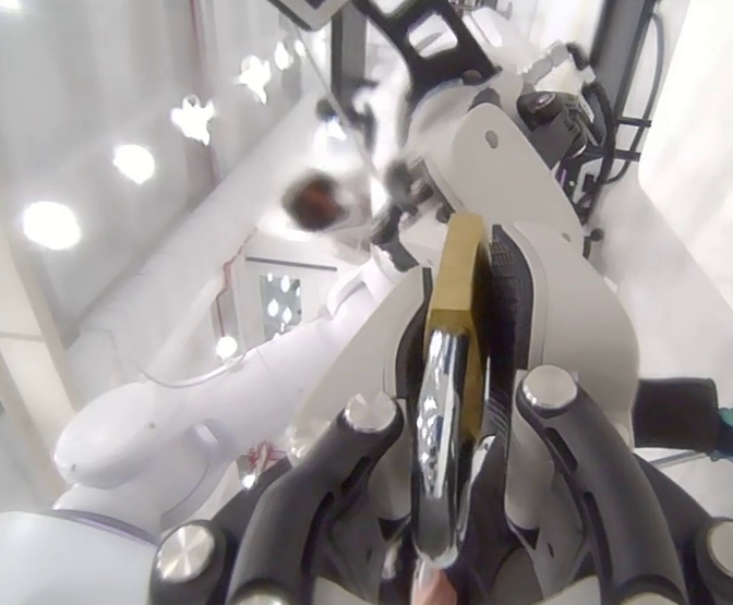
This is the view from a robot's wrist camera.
**Question:** delta depth the spot at pixel (123, 346) vs the spot at pixel (32, 280)?
**Answer:** 1.08 metres.

**Question:** For the log: distance between the spot at pixel (697, 168) and the chrome shackle at (437, 423)?
**Answer:** 0.40 metres.

**Question:** If I'm looking through this camera, how far away is the chrome shackle at (437, 423)?
**Answer:** 0.09 metres.

